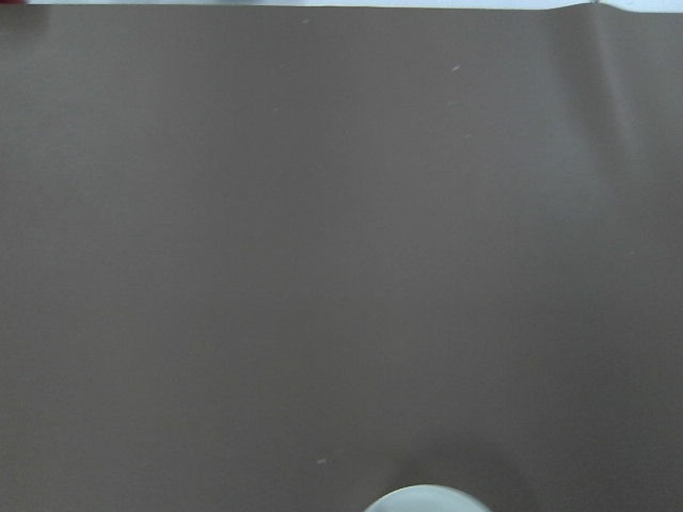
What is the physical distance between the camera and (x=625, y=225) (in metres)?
0.462

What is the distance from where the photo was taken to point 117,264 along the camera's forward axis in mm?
436

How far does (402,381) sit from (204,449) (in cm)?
16.8

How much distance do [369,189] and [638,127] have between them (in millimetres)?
280

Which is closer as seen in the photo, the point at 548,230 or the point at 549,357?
the point at 549,357

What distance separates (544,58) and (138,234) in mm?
441

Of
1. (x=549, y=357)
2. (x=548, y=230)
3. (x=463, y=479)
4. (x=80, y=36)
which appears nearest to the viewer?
(x=463, y=479)

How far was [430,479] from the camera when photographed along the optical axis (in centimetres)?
39.2

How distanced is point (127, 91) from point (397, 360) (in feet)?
1.199

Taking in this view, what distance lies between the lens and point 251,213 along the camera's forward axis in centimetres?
45.3

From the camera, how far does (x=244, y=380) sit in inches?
16.14

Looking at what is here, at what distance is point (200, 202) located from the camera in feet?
1.493

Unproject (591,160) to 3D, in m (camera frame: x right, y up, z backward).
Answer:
(0.242, 0.096, -0.481)

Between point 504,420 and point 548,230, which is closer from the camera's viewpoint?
point 504,420

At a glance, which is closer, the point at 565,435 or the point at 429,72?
the point at 565,435

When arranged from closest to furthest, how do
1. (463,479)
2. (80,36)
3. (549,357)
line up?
(463,479) < (549,357) < (80,36)

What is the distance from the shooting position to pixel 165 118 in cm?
47.9

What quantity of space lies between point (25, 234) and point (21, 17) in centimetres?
24.2

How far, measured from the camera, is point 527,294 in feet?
1.439

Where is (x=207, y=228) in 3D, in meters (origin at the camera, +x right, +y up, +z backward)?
(-0.121, 0.027, -0.448)

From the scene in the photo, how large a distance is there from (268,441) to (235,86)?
33.4cm

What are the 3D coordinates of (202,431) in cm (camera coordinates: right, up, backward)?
(-11.2, -13.8, -39.7)

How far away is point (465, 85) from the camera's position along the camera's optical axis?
502 millimetres
